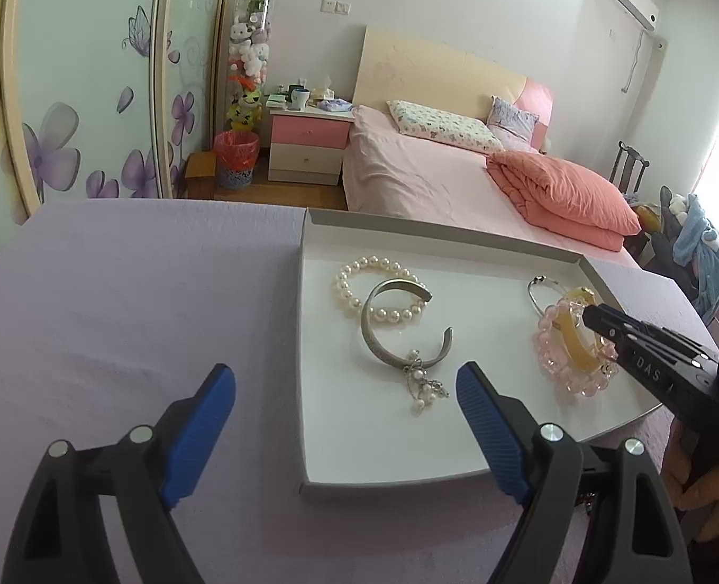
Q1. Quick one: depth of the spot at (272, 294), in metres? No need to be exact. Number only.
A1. 0.23

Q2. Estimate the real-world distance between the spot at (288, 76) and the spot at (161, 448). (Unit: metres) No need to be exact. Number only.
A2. 2.15

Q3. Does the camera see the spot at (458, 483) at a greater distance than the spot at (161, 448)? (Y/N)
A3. Y

